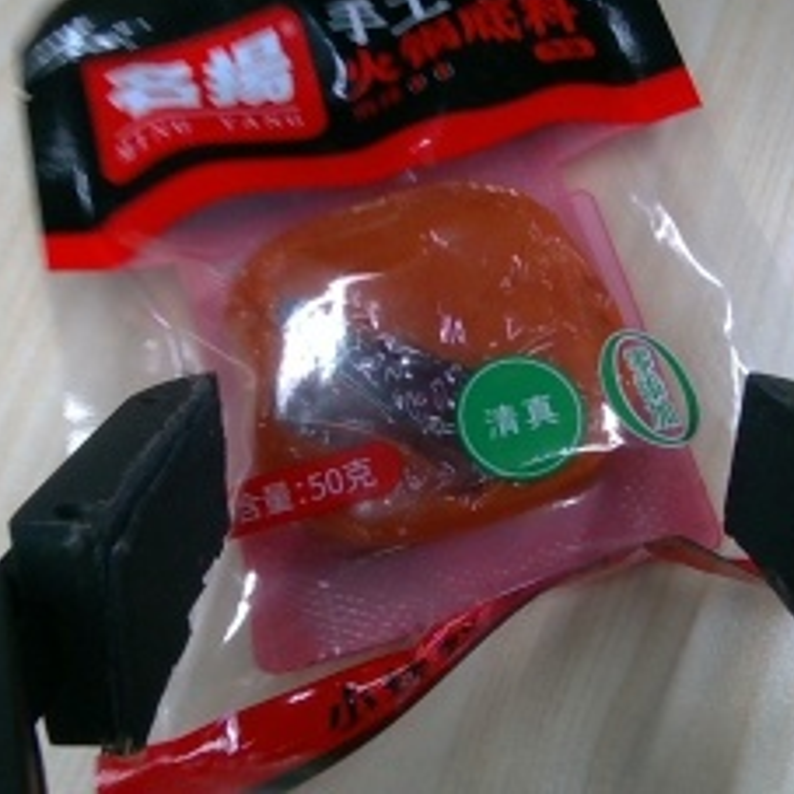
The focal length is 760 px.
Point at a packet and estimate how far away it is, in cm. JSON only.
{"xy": [313, 127], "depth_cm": 13.3}
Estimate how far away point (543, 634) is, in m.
0.117
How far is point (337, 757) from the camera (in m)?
0.106
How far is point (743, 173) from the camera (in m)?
0.135
